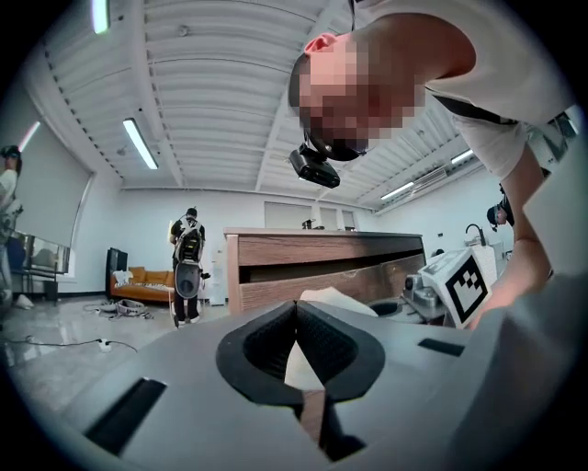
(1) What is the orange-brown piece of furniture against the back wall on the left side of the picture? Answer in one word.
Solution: Sofa
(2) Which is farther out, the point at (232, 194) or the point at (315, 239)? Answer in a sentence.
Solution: Comparing the point at (232, 194) with the point at (315, 239), the object at greater depth is the point at (232, 194).
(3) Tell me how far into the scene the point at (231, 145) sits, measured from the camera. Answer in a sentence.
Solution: The camera sees the point at (231, 145) at a depth of 2.27 metres.
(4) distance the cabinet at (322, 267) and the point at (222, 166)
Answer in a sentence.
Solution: The point at (222, 166) lies at a distance from the cabinet at (322, 267) of about 3.41 metres.
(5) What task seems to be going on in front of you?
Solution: A person leaning over seems to be handling a pale, cloth-like item with the gripper beside a drawer unit.
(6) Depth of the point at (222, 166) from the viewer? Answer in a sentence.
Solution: The point at (222, 166) sits 2.78 metres from the camera.
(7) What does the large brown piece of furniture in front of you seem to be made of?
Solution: It seems to be made of wood, or something with a wood-grain finish.
